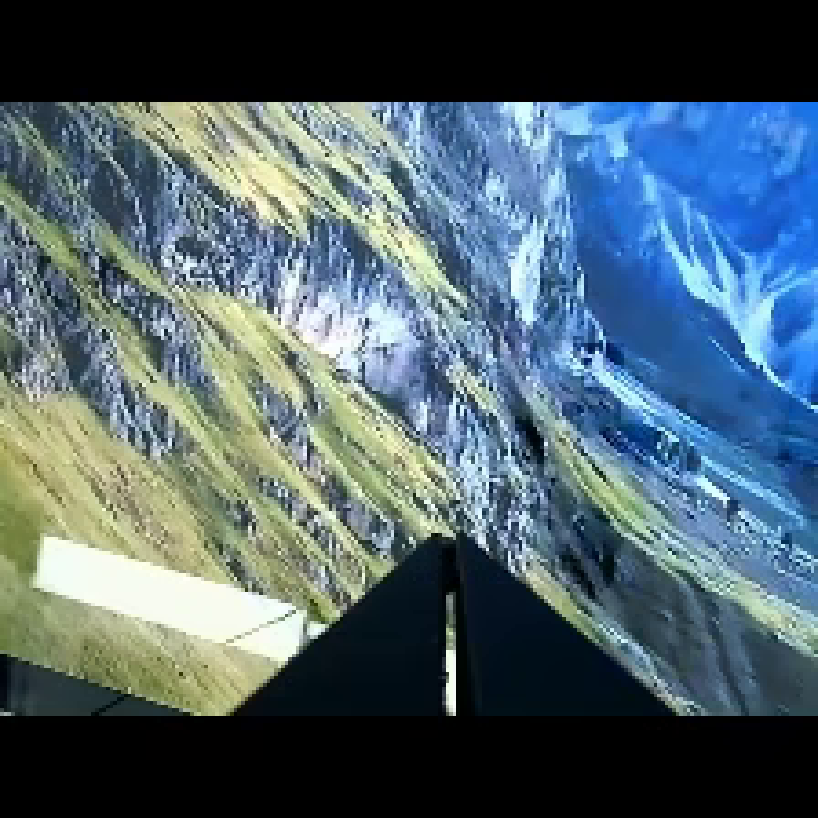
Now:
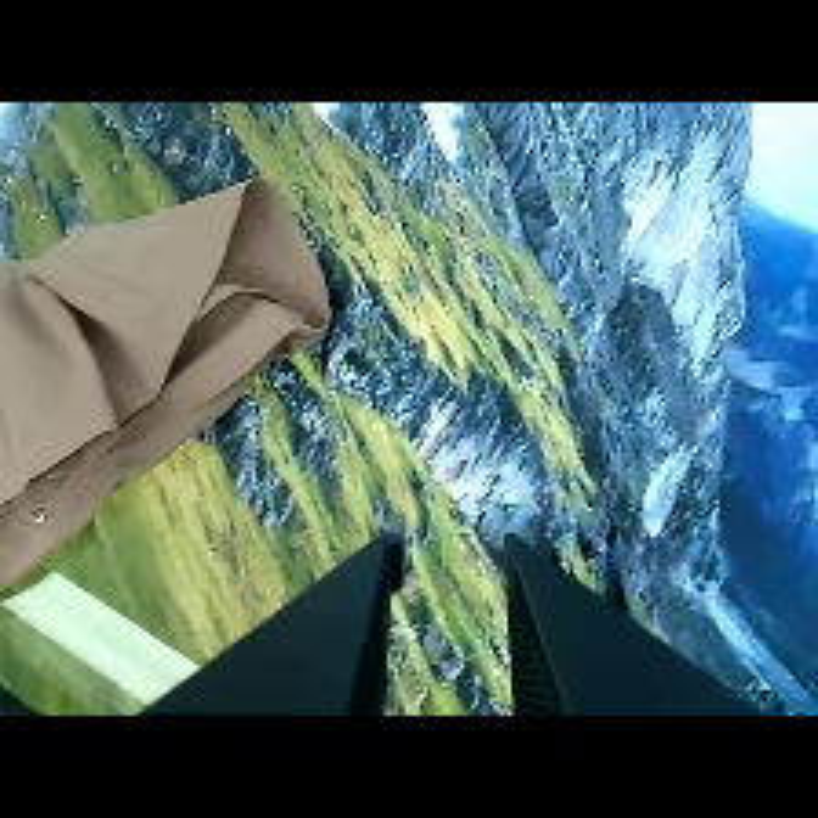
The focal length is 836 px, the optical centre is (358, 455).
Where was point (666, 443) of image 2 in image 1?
[517, 225]
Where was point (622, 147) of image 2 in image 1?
out of view
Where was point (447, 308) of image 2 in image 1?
[262, 155]
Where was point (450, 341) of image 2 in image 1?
[278, 191]
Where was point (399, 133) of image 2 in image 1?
out of view
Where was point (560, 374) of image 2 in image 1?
[397, 189]
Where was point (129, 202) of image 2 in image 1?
out of view
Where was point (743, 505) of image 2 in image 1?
[599, 262]
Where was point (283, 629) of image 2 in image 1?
on the gripper
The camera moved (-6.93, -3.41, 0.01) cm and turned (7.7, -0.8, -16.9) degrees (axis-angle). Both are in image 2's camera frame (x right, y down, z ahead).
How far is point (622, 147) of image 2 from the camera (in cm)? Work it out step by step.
Same point in image 1: out of view, so can't triangulate
Depth by eye ≈ 59.8 cm
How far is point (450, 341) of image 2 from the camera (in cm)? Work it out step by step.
Same point in image 1: (278, 191)
Lens distortion: small
Without the rotation = (278, 191) rotated by (-7.7, 0.8, 16.9) degrees = (353, 299)
Disparity in x = 353 - 450 = -97 px
Pixels from centre = 353 - 358 = -5 px
Depth = (focal length · move right - pixels from centre · move ahead) / disparity = (836 · (-6.93) - (-5) · 0.01) / (-97) = (-5793.48 - (-0.05)) / (-97) = -5793.43 / (-97) = 59.7 cm
